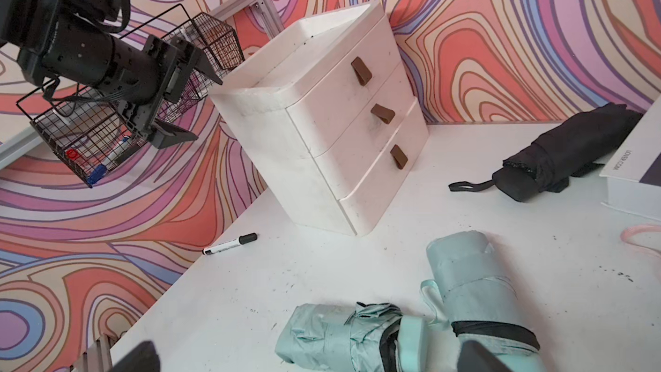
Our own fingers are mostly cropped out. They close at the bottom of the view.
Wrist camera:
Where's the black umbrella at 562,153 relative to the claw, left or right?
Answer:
Right
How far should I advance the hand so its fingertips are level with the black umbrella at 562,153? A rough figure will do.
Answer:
Approximately 12 inches
